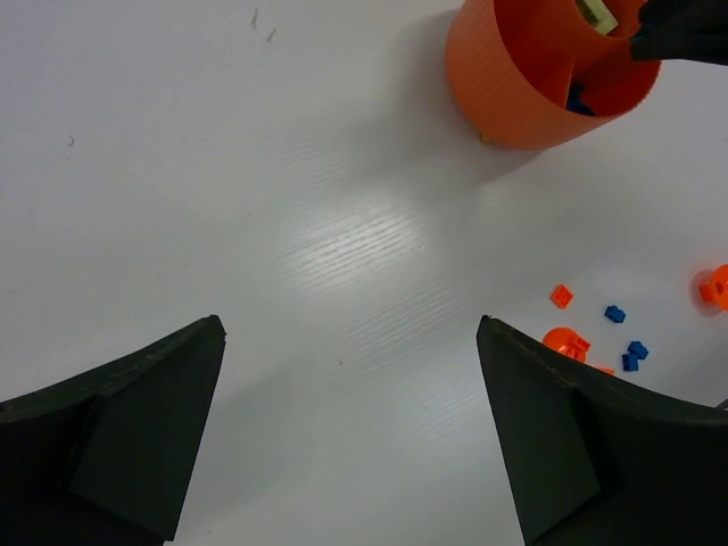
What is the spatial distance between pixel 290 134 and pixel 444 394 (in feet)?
0.786

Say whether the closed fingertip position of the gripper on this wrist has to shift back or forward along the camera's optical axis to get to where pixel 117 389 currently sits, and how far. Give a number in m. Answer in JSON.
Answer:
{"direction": "back", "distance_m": 0.061}

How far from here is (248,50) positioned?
0.342m

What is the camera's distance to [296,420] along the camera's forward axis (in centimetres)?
32.8

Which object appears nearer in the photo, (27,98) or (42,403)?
(42,403)

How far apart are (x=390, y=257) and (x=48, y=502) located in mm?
302

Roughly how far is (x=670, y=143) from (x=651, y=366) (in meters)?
0.228

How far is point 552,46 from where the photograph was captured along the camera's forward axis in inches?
12.26

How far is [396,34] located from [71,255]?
30.5cm

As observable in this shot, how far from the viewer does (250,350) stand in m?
0.324

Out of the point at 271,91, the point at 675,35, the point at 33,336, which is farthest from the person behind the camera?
the point at 271,91

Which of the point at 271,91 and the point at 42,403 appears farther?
the point at 271,91

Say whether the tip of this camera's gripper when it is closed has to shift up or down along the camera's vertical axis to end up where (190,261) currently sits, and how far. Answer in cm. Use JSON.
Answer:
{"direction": "up", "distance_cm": 2.7}

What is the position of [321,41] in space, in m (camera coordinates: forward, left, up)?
(0.359, 0.038, 0.188)

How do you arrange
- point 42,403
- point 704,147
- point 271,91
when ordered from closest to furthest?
point 42,403 < point 271,91 < point 704,147

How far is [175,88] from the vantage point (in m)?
0.325

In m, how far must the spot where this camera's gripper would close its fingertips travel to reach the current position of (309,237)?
0.203

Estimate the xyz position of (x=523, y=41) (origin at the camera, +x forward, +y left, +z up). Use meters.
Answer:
(0.329, -0.116, 0.173)

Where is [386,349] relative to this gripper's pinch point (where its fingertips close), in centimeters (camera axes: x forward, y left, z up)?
(20.2, -2.1, -4.2)

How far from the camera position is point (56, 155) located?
0.300 metres

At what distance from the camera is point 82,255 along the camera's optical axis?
0.981ft

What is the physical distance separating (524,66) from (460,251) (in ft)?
0.497

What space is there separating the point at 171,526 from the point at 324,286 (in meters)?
0.238

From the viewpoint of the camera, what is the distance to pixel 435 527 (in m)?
0.350

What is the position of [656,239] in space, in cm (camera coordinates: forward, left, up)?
(43.7, -28.6, 3.4)

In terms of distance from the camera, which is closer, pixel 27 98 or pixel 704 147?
pixel 27 98

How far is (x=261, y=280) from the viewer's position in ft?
1.083
